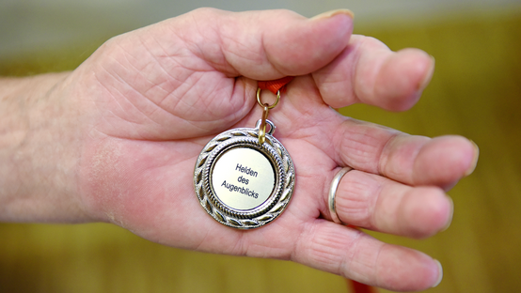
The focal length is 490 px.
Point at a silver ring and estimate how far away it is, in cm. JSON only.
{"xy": [334, 193], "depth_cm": 19.0}
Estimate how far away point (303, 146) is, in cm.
20.2
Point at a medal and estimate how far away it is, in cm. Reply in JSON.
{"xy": [244, 175], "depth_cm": 20.0}
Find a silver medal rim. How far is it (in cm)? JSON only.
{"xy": [272, 200], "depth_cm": 19.5}
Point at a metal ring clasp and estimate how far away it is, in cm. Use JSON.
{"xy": [263, 125], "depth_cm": 19.8}
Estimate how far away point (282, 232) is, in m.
0.20
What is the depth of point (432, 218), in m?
0.16
